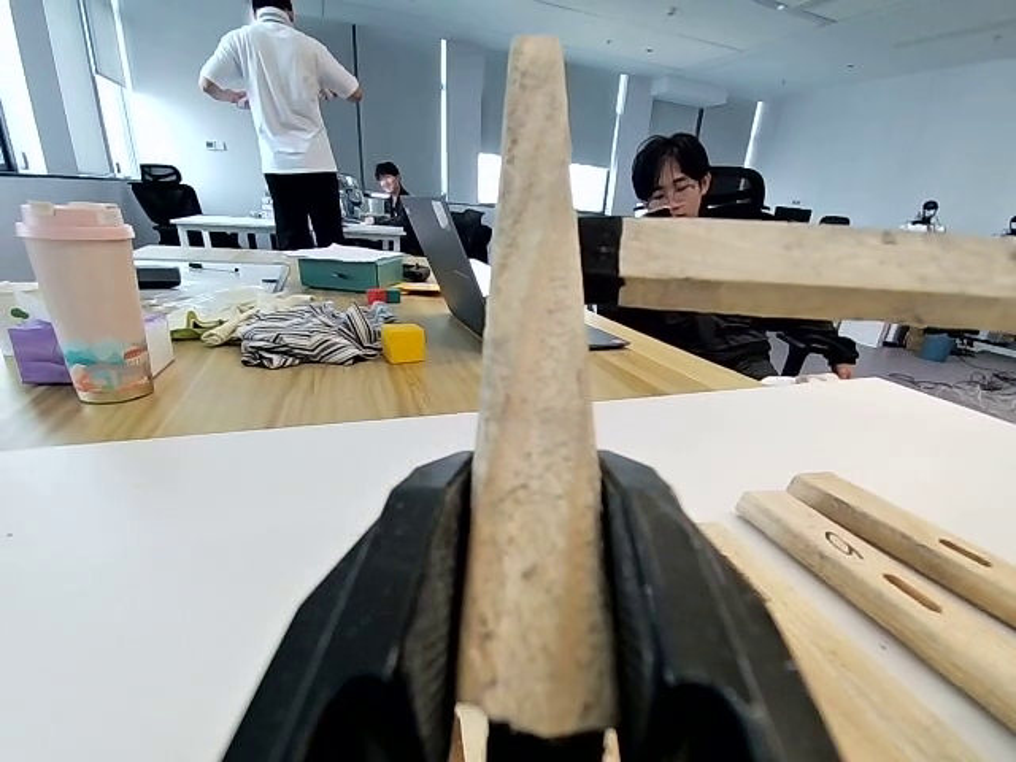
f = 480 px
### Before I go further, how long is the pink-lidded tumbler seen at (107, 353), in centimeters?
About 18 cm

